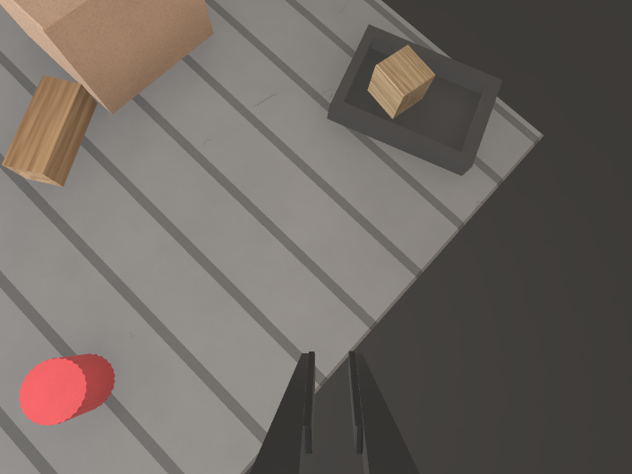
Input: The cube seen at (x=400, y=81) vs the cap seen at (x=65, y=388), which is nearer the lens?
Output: the cap
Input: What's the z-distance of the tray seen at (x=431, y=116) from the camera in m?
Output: 0.248 metres
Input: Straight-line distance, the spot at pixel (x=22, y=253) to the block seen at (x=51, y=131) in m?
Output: 0.069 metres
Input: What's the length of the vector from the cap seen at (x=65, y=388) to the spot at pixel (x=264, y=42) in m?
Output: 0.229 metres
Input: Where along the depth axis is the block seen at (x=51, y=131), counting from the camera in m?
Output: 0.211 metres
